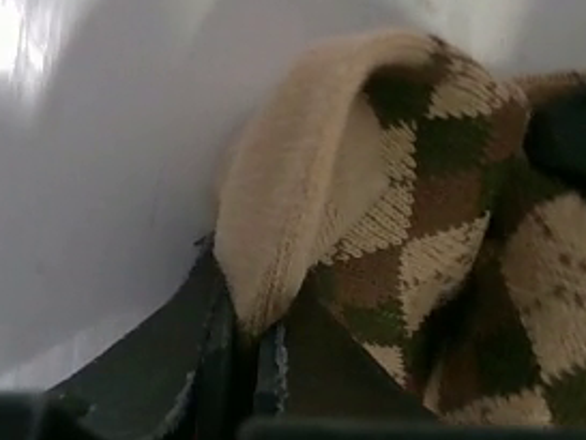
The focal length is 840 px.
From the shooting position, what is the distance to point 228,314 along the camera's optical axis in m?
0.106

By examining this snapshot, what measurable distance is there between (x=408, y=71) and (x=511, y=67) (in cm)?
5.5

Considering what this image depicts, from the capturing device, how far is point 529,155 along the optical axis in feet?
0.553

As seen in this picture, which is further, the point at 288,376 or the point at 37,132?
the point at 37,132

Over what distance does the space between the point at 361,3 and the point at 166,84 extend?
0.041 m

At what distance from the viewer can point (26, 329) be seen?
13.5cm

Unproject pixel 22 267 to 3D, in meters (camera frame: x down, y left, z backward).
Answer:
(0.007, 0.042, -0.131)

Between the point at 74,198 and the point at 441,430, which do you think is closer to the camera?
the point at 441,430

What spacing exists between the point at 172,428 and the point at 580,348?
10.1 cm

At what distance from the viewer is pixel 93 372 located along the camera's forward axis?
0.286 feet

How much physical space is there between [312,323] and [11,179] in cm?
5.3

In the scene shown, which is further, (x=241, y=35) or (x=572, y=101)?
(x=572, y=101)

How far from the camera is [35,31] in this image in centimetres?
11.8

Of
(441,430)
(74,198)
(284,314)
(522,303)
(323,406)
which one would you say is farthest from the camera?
(522,303)

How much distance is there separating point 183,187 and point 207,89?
1.7 centimetres

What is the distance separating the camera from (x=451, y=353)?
16.6 centimetres

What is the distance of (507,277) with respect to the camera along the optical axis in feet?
0.516

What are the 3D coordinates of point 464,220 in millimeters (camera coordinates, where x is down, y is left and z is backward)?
(0, -31, -150)

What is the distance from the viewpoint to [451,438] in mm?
34

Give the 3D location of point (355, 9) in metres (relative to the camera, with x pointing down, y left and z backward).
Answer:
(-0.038, -0.011, -0.150)

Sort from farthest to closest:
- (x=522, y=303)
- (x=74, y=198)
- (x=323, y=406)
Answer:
1. (x=522, y=303)
2. (x=74, y=198)
3. (x=323, y=406)

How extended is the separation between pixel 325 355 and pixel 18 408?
0.060 metres

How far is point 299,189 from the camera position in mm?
121
